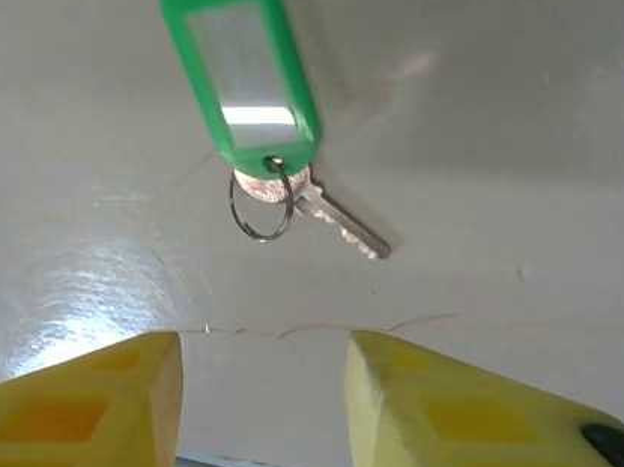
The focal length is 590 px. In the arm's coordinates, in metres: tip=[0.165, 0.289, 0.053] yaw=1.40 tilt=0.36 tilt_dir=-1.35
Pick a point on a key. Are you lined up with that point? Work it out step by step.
Key: pixel (315, 203)
Going straight down, the gripper lands at: (329, 205)
Error right in the picture ≈ -0.004 m
Error up in the picture ≈ 0.000 m
Picture right, in the arm's axes = (cos(yaw), sin(yaw)) = (cos(1.40), sin(1.40)) = (0.170, 0.985)
Picture up, in the arm's axes = (-sin(yaw), cos(yaw)) = (-0.985, 0.170)
Move = error right * picture right + error up * picture up = -0.004 * (0.170, 0.985) + 0.000 * (-0.985, 0.170) = (-0.001, -0.004) m
Target = tip + move = (0.165, 0.289) + (-0.001, -0.004) = (0.164, 0.285) m
Distance to move = sqrt((-0.001)^2 + (-0.004)^2) = 0.004 m
Lined up (within 0.02 m)? 0.004 < 0.02, so yes
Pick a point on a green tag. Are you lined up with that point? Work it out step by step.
Green tag: pixel (224, 15)
Going straight down, the gripper lands at: (329, 205)
Error right in the picture ≈ -0.022 m
Error up in the picture ≈ 0.041 m
Picture right, in the arm's axes = (cos(yaw), sin(yaw)) = (cos(1.40), sin(1.40)) = (0.170, 0.985)
Picture up, in the arm's axes = (-sin(yaw), cos(yaw)) = (-0.985, 0.170)
Move = error right * picture right + error up * picture up = -0.022 * (0.170, 0.985) + 0.041 * (-0.985, 0.170) = (-0.044, -0.015) m
Target = tip + move = (0.165, 0.289) + (-0.044, -0.015) = (0.121, 0.274) m
Distance to move = sqrt((-0.044)^2 + (-0.015)^2) = 0.046 m
Lined up (within 0.02 m)? 0.046 >= 0.02, so no
